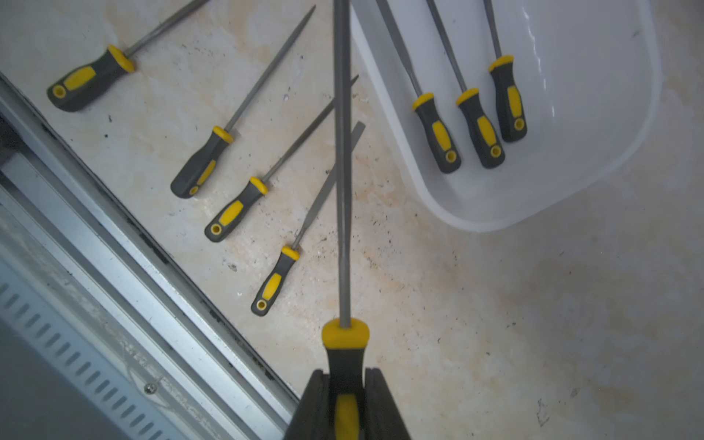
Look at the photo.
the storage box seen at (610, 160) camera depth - 16 centimeters.
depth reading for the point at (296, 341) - 23 centimeters.
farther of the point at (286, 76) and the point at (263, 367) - The point at (263, 367).
